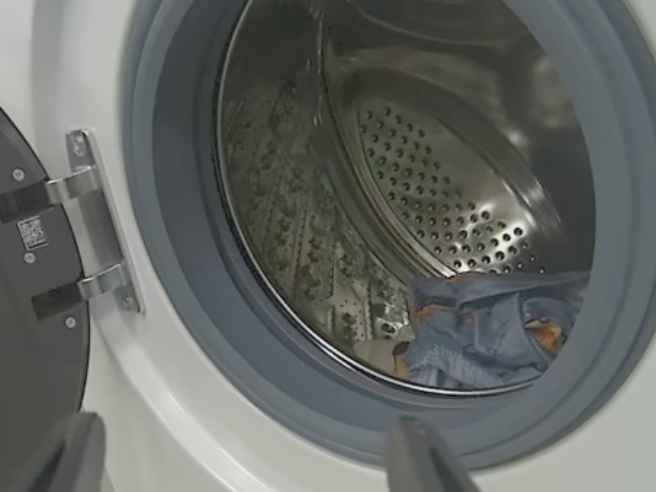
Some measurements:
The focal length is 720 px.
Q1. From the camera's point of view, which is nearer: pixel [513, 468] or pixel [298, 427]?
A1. pixel [513, 468]

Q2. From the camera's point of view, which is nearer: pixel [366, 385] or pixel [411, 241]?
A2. pixel [366, 385]

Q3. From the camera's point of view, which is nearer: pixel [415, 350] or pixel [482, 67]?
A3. pixel [415, 350]

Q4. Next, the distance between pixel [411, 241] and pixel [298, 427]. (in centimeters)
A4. 38.3 centimeters

